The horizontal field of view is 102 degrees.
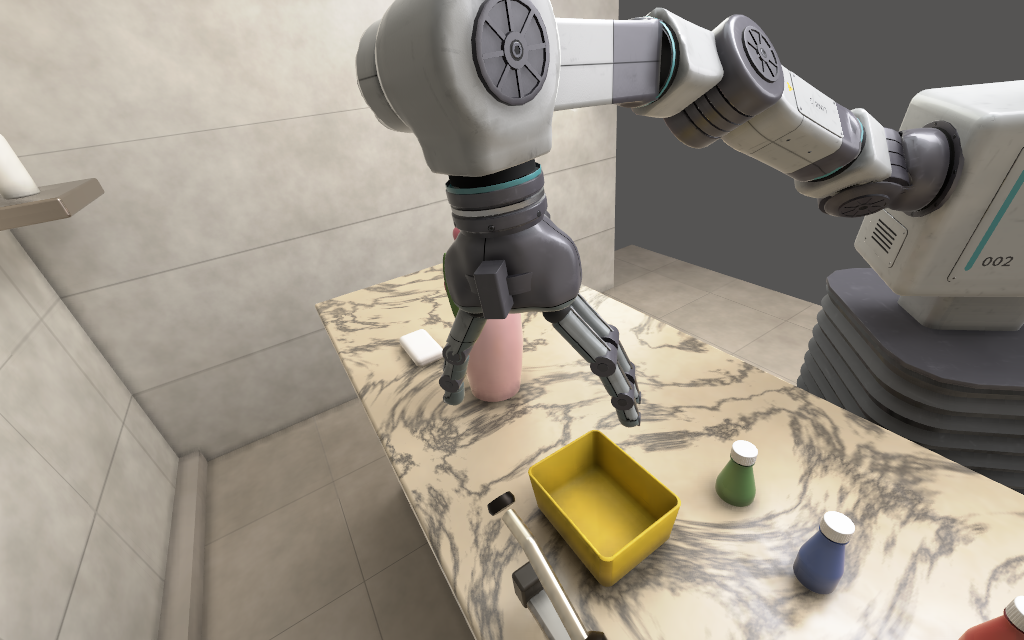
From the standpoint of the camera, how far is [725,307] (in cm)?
263.0

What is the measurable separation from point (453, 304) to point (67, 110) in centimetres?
156.8

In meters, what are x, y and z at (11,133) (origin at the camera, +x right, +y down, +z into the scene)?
(-1.526, -0.569, 1.269)

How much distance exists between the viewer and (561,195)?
2461 millimetres

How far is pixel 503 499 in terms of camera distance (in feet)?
1.414

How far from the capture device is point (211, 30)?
1415mm

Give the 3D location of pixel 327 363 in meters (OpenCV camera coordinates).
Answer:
(-0.924, 0.218, 2.086)

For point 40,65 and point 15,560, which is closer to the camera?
point 15,560

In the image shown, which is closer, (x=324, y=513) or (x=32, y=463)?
(x=32, y=463)

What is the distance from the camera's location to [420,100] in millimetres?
207

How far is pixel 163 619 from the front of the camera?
1.284m

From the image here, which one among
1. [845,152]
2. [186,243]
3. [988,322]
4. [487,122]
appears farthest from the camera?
[186,243]

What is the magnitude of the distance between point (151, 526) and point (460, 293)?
1844 millimetres

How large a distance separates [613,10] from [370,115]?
142.4cm

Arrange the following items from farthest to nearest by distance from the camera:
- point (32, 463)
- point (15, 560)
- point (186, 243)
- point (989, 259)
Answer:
1. point (186, 243)
2. point (32, 463)
3. point (15, 560)
4. point (989, 259)

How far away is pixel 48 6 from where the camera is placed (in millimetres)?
1216

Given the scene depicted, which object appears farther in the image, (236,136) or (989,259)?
(236,136)

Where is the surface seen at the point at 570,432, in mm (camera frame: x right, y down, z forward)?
(102, 196, 725)

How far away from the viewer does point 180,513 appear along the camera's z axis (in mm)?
1620

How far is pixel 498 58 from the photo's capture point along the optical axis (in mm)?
192

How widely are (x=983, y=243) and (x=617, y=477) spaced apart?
0.624 m

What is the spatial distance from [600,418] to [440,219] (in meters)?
1.618

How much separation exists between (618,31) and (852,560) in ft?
2.089
